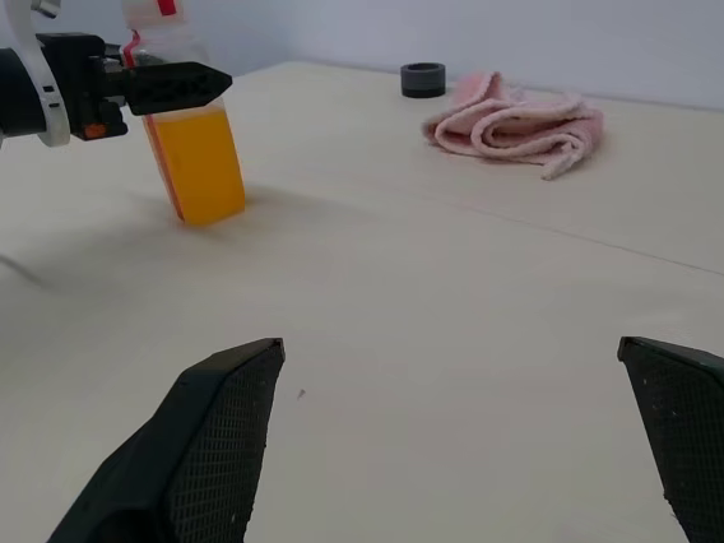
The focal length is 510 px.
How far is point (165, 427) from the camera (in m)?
0.064
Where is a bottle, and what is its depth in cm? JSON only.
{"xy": [191, 140], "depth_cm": 38.7}
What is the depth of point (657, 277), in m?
0.331
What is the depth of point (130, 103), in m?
0.336
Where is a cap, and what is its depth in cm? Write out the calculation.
Position in the image: (423, 79)
Edge pixels: (402, 80), (445, 80)
Apparent span = 445 - 402 = 43 px
True span: about 6.0 cm
Depth = focal length * true span / apparent span = 510 * 6.0 / 43 = 71.2 cm
